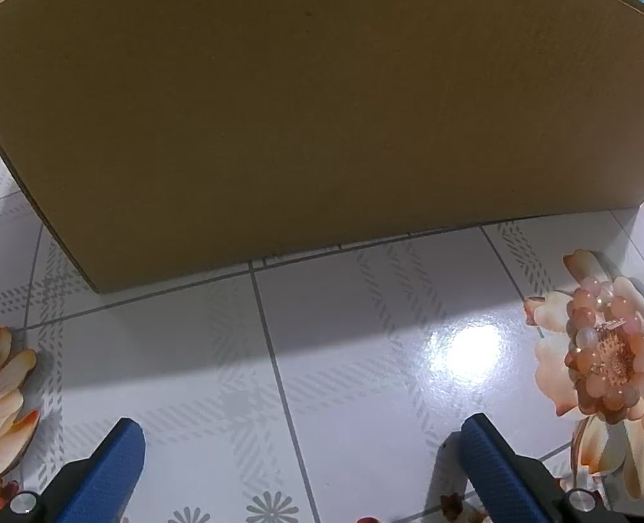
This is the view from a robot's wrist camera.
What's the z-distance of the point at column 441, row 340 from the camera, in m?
The distance between the lens and the point at column 441, row 340 is 0.128 meters.
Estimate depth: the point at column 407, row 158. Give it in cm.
The distance from the camera to the point at column 407, row 158 is 11.7 centimeters.
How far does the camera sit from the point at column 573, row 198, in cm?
From the viewpoint of this photo, the point at column 573, row 198 is 15.9 centimeters away.
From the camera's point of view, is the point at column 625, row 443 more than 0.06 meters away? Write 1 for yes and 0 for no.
1
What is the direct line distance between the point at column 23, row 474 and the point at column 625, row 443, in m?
The point at column 23, row 474 and the point at column 625, row 443 are 0.219 meters apart.
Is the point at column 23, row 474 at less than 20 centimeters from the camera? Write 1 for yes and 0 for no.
1
